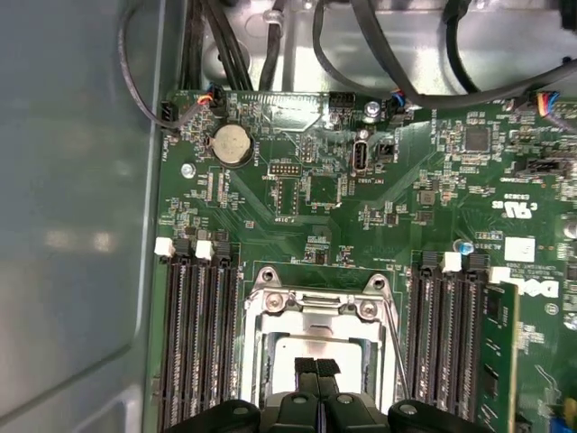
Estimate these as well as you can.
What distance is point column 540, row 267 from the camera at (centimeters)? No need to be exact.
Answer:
17
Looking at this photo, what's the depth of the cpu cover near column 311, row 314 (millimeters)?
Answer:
174
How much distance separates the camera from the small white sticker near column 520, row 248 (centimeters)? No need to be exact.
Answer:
17
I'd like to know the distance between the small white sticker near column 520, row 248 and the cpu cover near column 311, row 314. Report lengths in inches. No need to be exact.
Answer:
4
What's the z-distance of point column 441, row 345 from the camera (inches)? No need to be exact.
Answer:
7
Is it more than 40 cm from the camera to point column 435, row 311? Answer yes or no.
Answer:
no
